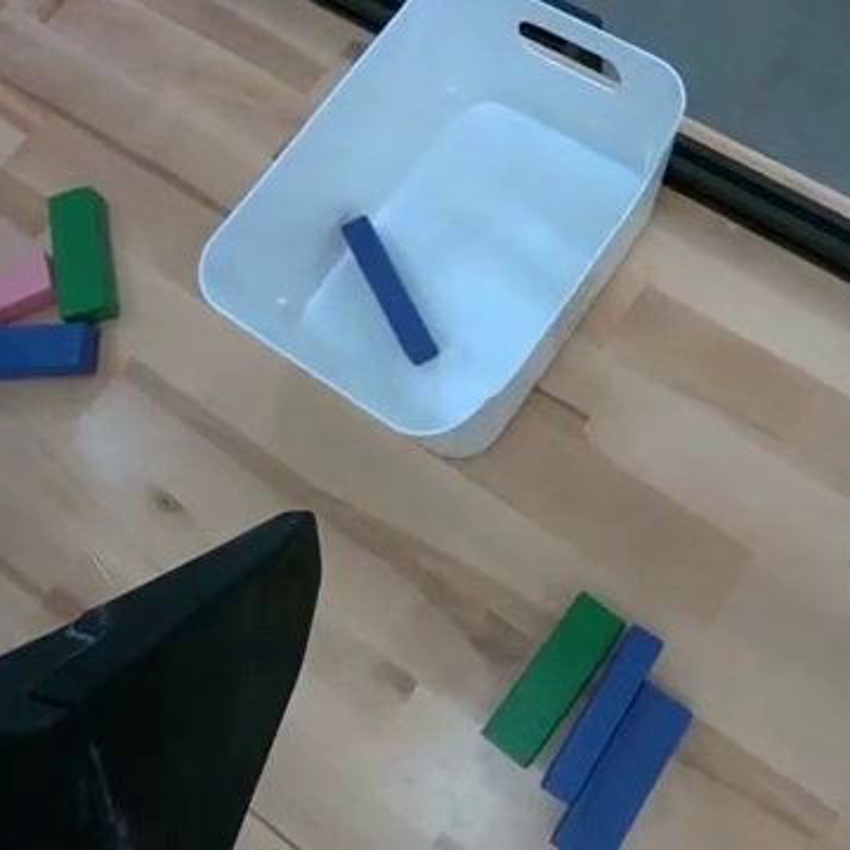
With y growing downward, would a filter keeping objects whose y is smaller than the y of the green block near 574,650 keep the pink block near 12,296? yes
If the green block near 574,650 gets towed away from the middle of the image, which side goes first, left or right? right
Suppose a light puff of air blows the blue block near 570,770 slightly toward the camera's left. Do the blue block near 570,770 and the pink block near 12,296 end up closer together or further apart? closer together
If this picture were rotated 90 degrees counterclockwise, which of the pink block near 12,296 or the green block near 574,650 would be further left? the pink block
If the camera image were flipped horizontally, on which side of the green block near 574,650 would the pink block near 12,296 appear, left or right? right
